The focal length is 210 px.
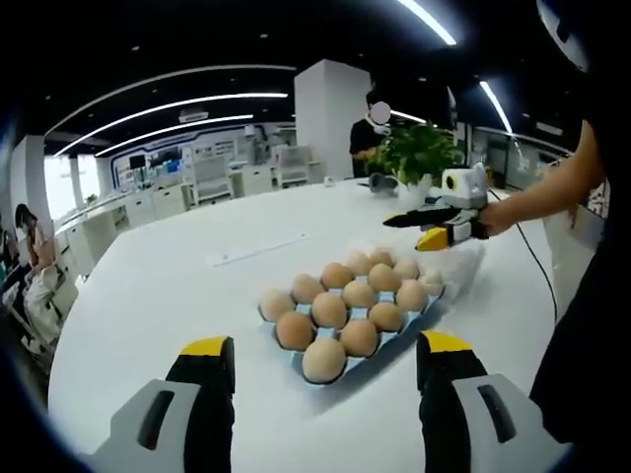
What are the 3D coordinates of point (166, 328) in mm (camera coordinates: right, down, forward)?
(-237, 135, 232)

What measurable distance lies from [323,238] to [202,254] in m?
0.301

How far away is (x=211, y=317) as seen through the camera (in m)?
0.266

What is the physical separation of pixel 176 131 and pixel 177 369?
709.5 cm

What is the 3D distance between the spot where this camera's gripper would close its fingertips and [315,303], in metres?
0.107

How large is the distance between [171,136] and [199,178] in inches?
186.56

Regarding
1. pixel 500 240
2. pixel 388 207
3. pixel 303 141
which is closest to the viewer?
pixel 500 240

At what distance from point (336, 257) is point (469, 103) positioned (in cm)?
509.3

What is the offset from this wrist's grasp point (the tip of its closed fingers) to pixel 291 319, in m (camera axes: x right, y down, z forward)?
(-0.030, 0.034, 0.085)

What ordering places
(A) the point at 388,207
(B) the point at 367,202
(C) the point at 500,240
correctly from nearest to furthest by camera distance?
(C) the point at 500,240, (A) the point at 388,207, (B) the point at 367,202

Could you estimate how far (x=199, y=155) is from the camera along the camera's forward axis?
217.42 inches

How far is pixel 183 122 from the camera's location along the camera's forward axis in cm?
431.9

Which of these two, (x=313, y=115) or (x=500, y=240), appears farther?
(x=313, y=115)

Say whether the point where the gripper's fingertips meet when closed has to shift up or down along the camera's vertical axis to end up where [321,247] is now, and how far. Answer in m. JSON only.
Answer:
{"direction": "up", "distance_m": 0.033}

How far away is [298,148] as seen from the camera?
2640mm

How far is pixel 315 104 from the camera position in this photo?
290.4cm

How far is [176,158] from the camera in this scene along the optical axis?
3931 mm

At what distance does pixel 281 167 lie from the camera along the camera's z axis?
260.4 cm

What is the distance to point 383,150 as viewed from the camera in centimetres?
74.8

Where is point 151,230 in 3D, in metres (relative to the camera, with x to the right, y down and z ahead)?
(-0.683, -0.039, 0.632)

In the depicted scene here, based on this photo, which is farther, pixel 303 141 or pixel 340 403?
pixel 303 141

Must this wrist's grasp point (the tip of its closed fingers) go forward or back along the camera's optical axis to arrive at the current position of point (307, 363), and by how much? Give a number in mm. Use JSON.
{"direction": "forward", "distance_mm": 44}

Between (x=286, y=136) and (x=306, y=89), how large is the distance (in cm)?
336.0

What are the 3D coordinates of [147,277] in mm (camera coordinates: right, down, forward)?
(-399, 86, 349)

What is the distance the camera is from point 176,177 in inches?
79.14

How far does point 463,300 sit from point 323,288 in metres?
0.229

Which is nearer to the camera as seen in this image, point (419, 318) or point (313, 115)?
point (419, 318)
